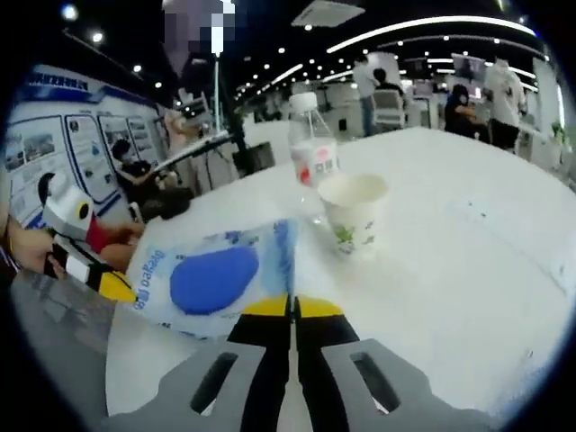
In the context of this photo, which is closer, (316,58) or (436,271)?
(436,271)

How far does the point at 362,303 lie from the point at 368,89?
338.4 cm

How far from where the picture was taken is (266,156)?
1865 mm

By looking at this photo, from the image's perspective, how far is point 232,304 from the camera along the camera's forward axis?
14.4 centimetres

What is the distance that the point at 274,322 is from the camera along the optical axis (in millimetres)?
76

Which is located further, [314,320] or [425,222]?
[425,222]

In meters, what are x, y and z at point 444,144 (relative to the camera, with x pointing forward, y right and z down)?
(0.467, 0.521, -0.233)

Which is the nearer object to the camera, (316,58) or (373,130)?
(373,130)

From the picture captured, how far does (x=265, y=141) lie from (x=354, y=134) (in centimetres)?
279.0

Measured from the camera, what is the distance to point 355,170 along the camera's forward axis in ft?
1.326

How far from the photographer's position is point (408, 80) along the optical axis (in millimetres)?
2093

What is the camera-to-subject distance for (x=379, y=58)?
2.513 meters

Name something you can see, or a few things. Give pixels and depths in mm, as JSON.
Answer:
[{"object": "paper cup", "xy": [353, 211], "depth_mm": 157}, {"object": "plastic bottle", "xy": [312, 153], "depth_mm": 211}, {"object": "bag", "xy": [211, 279], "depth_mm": 166}]

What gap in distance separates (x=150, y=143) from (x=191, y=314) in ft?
13.543

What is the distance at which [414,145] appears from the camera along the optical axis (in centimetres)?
49.2

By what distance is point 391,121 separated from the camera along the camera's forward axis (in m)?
2.206

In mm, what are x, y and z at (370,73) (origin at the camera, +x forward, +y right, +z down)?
(2346, 1303, -2306)

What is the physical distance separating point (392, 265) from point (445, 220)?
118 mm
